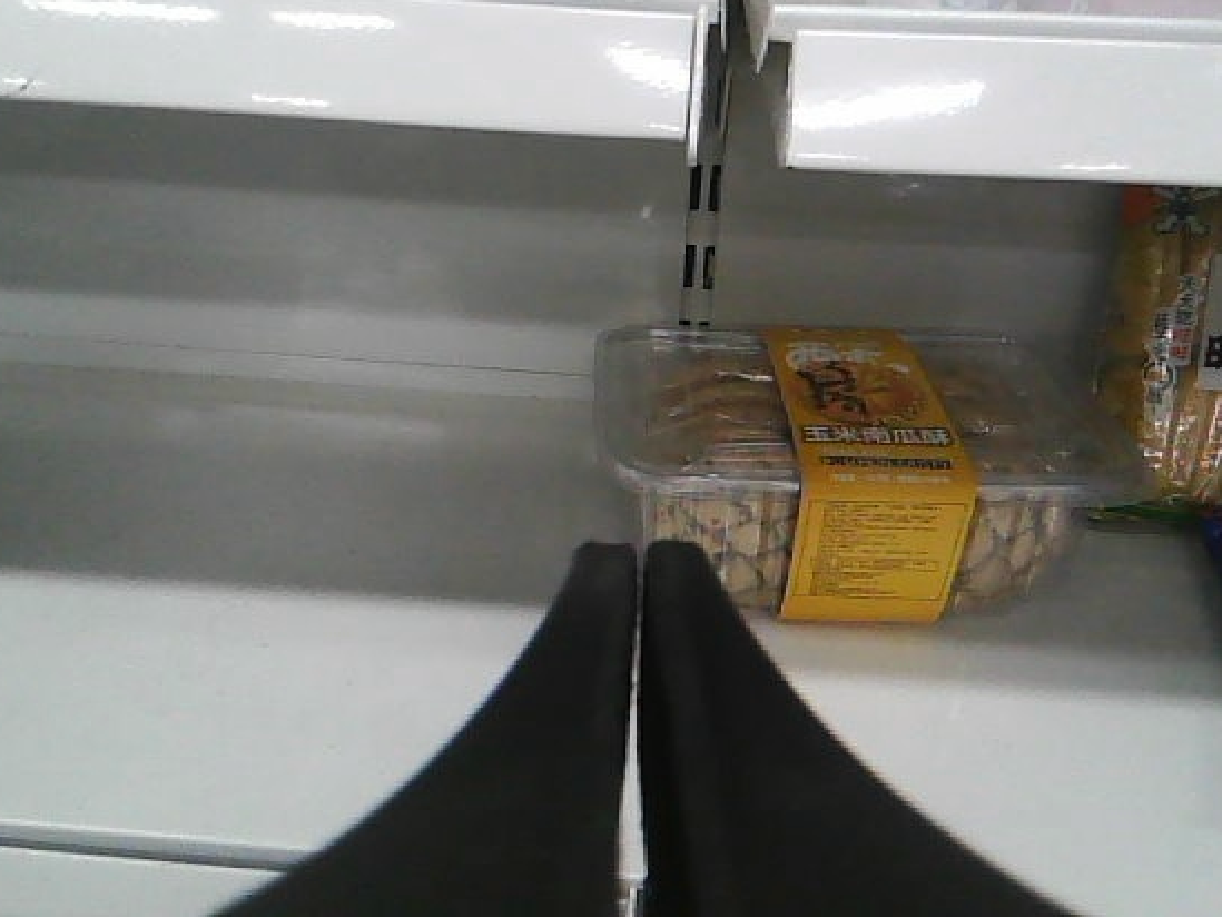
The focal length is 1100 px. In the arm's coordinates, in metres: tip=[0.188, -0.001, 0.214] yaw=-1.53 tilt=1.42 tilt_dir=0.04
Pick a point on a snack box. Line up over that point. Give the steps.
Snack box: pixel (695, 432)
Spot straight below the gripper: below the image
Error right in the image ≈ 0.035 m
Error up in the image ≈ 0.318 m
Image right, in the arm's axes = (cos(yaw), sin(yaw)) = (cos(-1.53), sin(-1.53)) = (0.041, -0.999)
Image up, in the arm's axes = (-sin(yaw), cos(yaw)) = (0.999, 0.041)
Move = error right × image right + error up × image up = 0.035 × (0.041, -0.999) + 0.318 × (0.999, 0.041) = (0.319, -0.022) m
Goal = tip + move = (0.188, -0.001) + (0.319, -0.022) = (0.507, -0.023) m
Distance to move = √(0.319² + (-0.022)²) = 0.320 m
Lined up already (within 0.02 m)? 0.320 ≥ 0.02, so no
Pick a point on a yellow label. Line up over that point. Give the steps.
Yellow label: pixel (889, 472)
Spot straight below the gripper: below the image
Error right in the image ≈ 0.113 m
Error up in the image ≈ 0.279 m
Image right, in the arm's axes = (cos(yaw), sin(yaw)) = (cos(-1.53), sin(-1.53)) = (0.041, -0.999)
Image up, in the arm's axes = (-sin(yaw), cos(yaw)) = (0.999, 0.041)
Move = error right × image right + error up × image up = 0.113 × (0.041, -0.999) + 0.279 × (0.999, 0.041) = (0.283, -0.101) m
Goal = tip + move = (0.188, -0.001) + (0.283, -0.101) = (0.471, -0.102) m
Distance to move = √(0.283² + (-0.101)²) = 0.300 m
Lined up already (within 0.02 m)? 0.300 ≥ 0.02, so no
